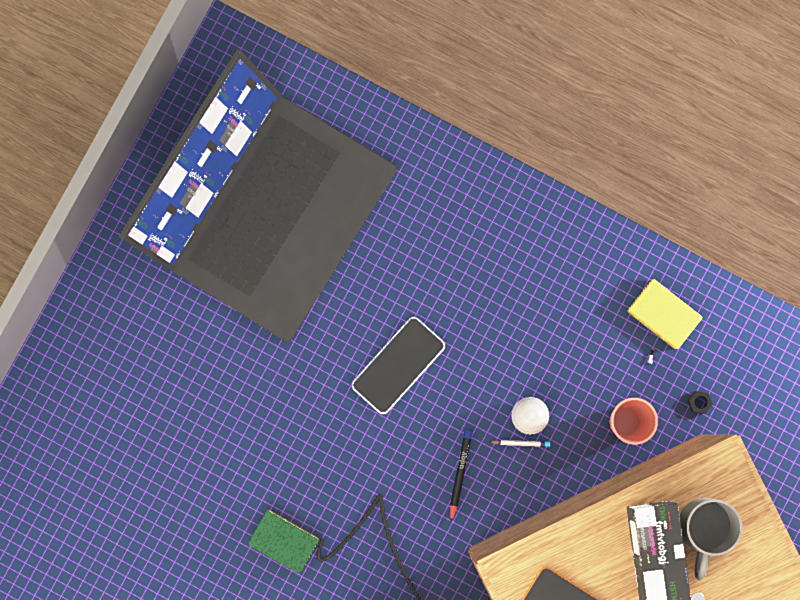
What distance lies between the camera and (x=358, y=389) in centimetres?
276.2

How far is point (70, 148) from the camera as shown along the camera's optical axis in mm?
3696

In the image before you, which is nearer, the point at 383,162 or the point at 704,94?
the point at 383,162

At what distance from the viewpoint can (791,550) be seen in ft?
8.071

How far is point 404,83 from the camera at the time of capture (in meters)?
3.707

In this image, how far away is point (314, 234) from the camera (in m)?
2.776

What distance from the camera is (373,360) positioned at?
2.766 m

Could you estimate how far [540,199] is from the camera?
2.793m

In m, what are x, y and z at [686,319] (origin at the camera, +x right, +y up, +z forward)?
(0.438, -0.030, 2.750)

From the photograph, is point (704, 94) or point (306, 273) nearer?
point (306, 273)

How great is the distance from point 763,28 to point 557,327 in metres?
1.227

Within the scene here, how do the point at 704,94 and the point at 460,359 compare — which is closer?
the point at 460,359

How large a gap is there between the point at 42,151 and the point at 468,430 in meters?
1.359

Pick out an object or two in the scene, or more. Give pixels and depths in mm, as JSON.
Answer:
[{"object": "pencil", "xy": [522, 443], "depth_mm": 2758}, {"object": "mug", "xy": [709, 530], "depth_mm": 2458}]

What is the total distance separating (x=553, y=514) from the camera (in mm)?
2611

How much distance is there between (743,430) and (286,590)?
0.743 m

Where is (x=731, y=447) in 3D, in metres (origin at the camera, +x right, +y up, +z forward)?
(0.456, -0.203, 2.471)

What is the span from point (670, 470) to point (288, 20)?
5.269ft
